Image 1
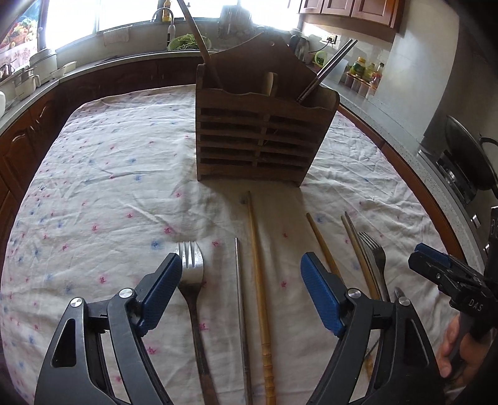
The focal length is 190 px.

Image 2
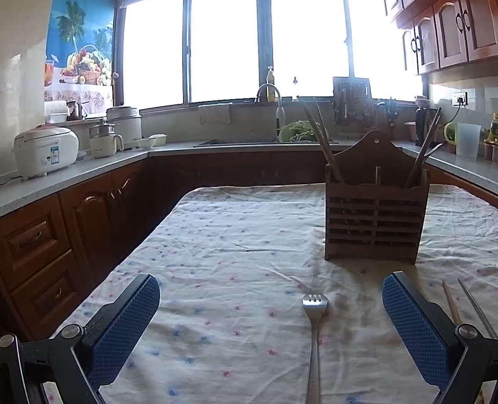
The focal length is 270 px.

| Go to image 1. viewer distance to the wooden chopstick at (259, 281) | 0.16 meters. |
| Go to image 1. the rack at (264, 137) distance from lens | 0.20 meters. |
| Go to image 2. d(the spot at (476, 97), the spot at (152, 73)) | 2.47 meters. |
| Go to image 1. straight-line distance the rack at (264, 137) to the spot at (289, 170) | 0.06 meters. |
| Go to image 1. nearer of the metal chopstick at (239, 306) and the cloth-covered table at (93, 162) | The metal chopstick. |
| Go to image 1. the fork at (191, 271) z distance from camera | 0.15 meters. |
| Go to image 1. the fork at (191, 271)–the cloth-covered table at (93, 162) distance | 0.23 meters. |
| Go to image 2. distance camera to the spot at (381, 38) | 1.71 meters. |
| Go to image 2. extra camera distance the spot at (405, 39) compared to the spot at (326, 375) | 1.29 meters. |
